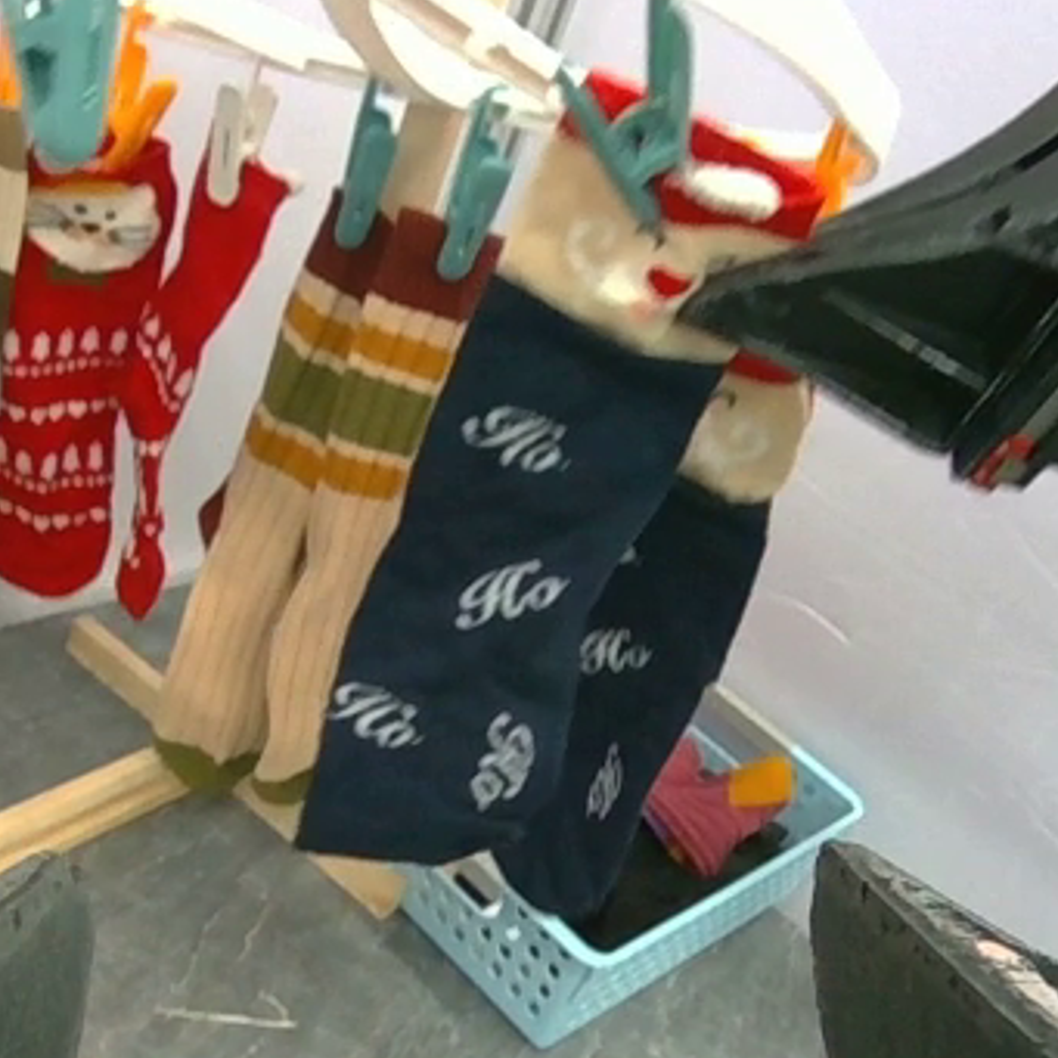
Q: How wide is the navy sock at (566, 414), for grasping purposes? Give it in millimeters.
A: 66 millimeters
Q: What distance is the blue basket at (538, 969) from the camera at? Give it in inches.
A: 27.2 inches
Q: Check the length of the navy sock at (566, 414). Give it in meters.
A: 0.181 meters
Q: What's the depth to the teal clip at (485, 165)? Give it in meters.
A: 0.517 meters
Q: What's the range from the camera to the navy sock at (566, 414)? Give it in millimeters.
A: 377 millimeters
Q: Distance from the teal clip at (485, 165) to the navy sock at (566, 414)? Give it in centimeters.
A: 19.0 centimeters
